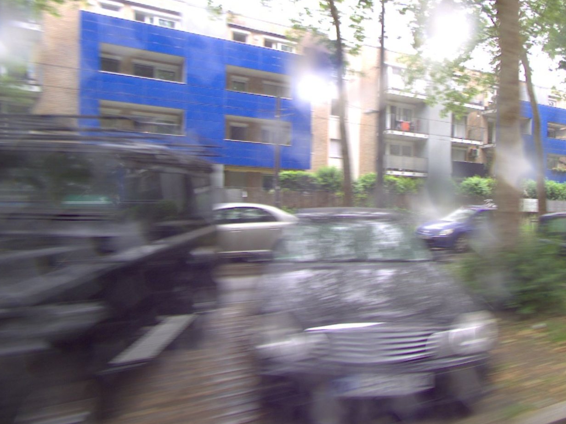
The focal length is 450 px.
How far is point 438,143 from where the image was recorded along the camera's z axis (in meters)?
33.3

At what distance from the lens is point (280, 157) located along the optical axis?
27780 millimetres

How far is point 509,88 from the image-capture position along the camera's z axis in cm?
577

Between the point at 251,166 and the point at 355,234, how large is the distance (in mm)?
22909

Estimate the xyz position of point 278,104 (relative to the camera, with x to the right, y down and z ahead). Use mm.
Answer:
(-240, -6225, 27449)

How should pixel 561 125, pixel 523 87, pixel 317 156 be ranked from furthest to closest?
1. pixel 561 125
2. pixel 317 156
3. pixel 523 87

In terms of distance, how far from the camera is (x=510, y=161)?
19.0ft

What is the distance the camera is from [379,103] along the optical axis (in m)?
14.8

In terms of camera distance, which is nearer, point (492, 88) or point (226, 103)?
point (492, 88)

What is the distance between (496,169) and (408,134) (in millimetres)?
29439

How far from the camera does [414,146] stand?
34.1m

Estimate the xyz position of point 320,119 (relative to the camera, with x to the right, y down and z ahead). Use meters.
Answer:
(2.60, -6.07, 30.71)

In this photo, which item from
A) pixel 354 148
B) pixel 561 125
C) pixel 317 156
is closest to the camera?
pixel 317 156

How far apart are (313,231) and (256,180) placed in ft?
59.3

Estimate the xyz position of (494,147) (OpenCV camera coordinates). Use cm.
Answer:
(287, -85, 591)

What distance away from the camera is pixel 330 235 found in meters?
5.89

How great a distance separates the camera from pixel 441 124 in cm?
3338

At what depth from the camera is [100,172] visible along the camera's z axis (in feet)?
19.6

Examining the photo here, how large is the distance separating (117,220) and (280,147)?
2514 cm

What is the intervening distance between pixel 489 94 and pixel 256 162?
21.9 m

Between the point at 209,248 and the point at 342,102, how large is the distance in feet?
32.2

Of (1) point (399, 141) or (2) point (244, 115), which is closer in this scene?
(2) point (244, 115)

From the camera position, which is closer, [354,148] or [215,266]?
[215,266]
